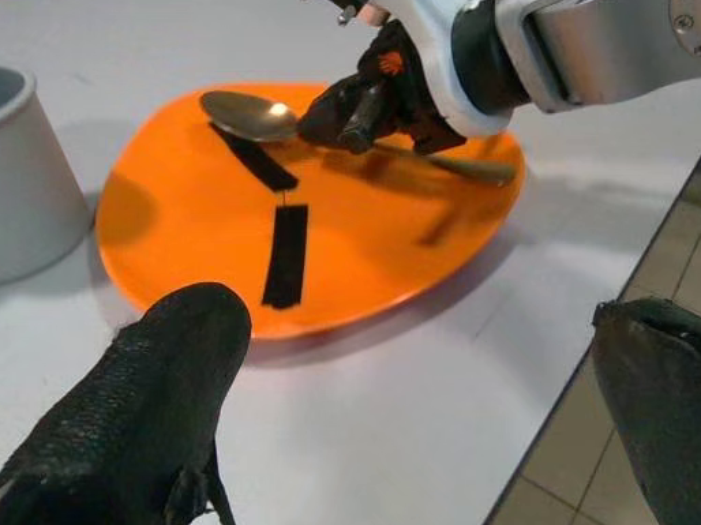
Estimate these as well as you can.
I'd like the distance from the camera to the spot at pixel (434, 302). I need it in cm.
25.0 centimetres

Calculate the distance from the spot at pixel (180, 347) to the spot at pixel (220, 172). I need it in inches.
10.3 inches

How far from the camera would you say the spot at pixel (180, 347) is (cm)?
7.4 centimetres

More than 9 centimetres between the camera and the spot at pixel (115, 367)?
No

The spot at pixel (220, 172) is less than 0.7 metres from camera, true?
Yes

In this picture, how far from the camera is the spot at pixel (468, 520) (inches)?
7.2 inches

